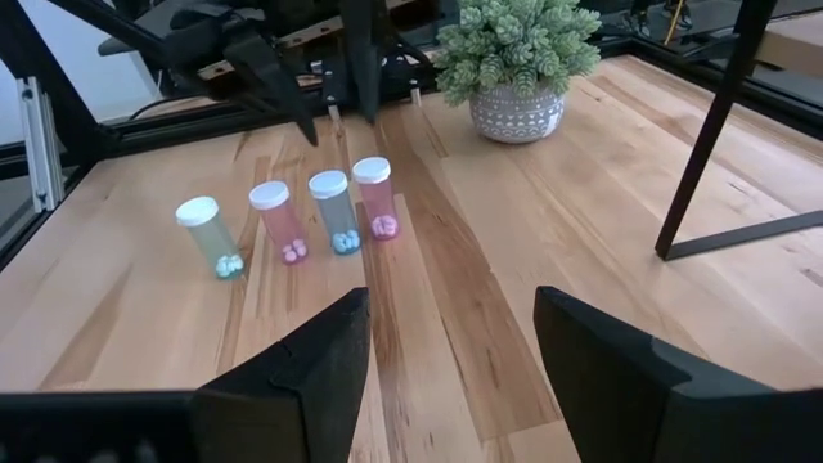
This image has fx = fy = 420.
### Which edge should a side-to-side scan start from, left or right, if the bushy green plant is meant to come ahead of the white cap near (x=373, y=169)?
right

### After turning the printed photo 180 degrees, which side of the bushy green plant is the pink bottle near (x=270, y=201) on, left or right?
right

